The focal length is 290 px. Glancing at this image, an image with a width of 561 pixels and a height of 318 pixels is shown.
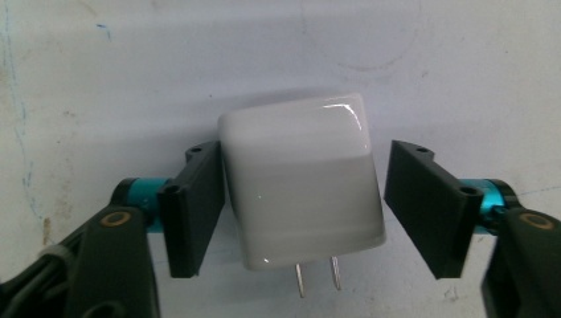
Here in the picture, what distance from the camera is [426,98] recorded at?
0.384 ft

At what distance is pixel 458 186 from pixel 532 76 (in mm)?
93

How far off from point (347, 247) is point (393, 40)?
84 mm

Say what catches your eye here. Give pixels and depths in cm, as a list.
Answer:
- prongs [336,273]: 11.1 cm
- white charger [301,180]: 8.3 cm
- white sheet [134,68]: 10.9 cm

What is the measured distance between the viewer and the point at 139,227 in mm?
63

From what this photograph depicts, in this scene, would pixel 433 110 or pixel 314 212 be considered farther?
pixel 433 110

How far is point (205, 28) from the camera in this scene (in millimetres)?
112

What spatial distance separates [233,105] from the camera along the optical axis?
0.366ft

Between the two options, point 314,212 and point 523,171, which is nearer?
point 314,212

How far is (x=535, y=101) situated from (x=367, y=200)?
0.095 m

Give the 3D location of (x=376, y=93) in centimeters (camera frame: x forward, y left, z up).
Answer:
(11.6, -3.9, 2.7)

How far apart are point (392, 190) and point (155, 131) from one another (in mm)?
88

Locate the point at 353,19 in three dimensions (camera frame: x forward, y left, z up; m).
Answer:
(0.116, -0.030, 0.057)

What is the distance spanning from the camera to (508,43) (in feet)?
0.394

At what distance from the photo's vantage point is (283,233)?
0.083 meters

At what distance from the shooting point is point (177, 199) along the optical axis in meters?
0.065

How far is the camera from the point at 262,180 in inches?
3.27

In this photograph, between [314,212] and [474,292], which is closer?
[314,212]
